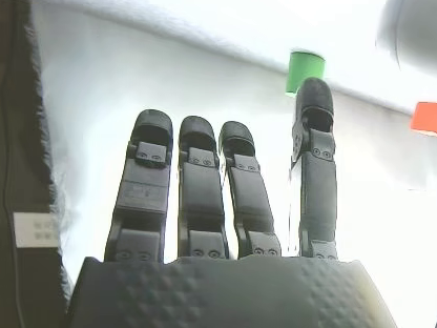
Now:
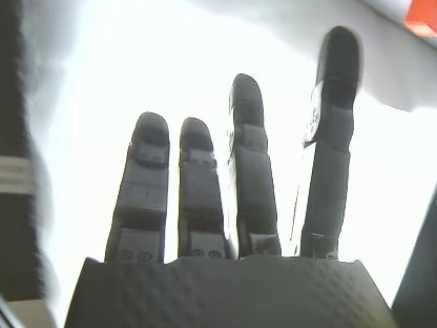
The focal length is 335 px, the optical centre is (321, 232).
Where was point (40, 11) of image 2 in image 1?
[67, 187]
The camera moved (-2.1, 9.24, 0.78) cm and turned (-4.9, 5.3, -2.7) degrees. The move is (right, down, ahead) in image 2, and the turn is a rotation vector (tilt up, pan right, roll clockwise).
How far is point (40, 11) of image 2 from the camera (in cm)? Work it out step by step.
Same point in image 1: (67, 187)
Lens distortion: too large to triangulate
Estimated depth ≈ 22.5 cm
